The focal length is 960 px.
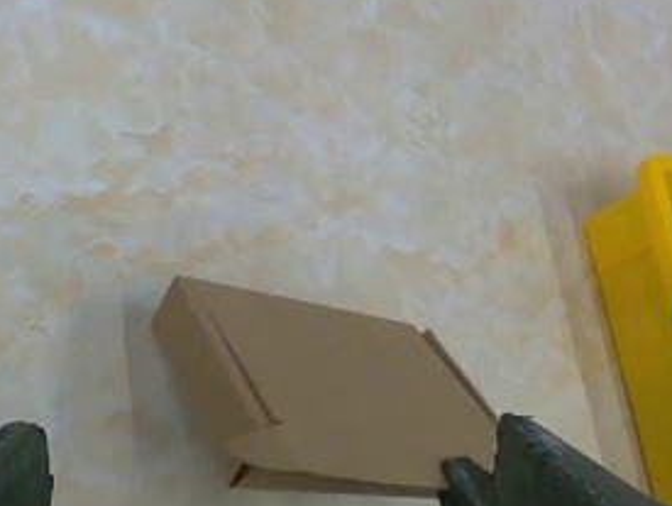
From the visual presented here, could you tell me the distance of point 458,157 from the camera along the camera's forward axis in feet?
1.77

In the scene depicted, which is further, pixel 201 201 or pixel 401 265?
pixel 401 265

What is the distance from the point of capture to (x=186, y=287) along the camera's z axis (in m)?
0.35

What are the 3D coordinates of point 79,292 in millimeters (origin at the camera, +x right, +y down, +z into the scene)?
(-102, 16, 373)

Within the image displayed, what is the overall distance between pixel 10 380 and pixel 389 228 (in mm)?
214

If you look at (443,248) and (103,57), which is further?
(443,248)

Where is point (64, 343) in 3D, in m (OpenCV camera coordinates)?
(-0.105, 0.035, 0.361)

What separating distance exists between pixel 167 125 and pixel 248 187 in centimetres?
4.6

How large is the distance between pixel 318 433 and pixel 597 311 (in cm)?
29.2

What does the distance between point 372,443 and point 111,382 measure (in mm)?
108

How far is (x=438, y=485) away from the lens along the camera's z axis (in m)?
0.33

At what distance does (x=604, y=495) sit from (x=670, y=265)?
0.43m

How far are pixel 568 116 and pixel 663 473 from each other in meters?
0.23

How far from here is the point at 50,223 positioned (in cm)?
37.7

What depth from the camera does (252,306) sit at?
37.0 centimetres

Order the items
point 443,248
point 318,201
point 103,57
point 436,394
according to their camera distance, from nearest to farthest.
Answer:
point 436,394 < point 103,57 < point 318,201 < point 443,248

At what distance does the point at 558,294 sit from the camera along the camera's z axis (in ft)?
1.79

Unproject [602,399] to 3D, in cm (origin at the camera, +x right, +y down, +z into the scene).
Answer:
(14.7, 8.2, 53.7)

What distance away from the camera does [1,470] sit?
0.389 feet

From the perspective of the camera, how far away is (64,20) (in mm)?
418

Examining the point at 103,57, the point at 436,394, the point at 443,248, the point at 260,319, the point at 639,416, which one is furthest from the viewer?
the point at 639,416

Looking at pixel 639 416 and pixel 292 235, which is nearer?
pixel 292 235

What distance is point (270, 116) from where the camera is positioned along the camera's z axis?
1.535ft
